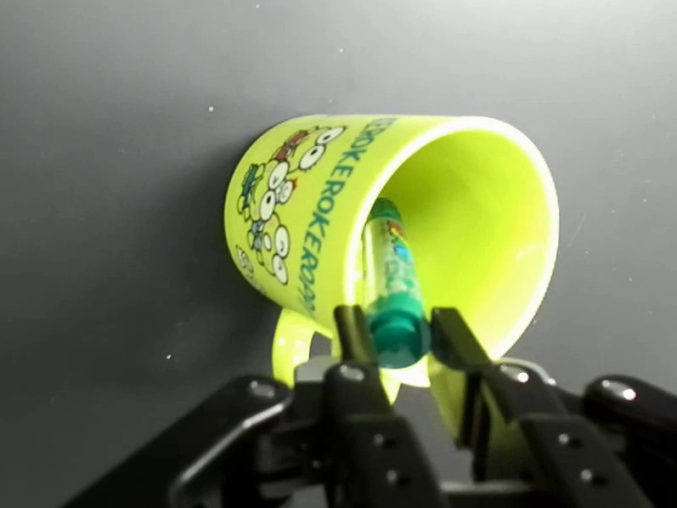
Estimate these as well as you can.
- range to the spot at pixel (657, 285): 16.4 in
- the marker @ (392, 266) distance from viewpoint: 7.1 in
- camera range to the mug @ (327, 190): 6.8 in
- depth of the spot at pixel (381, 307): 6.4 in
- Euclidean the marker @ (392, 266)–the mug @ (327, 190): 1.1 in
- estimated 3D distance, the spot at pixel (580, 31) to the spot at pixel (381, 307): 9.3 in
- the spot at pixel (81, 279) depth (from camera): 8.8 in
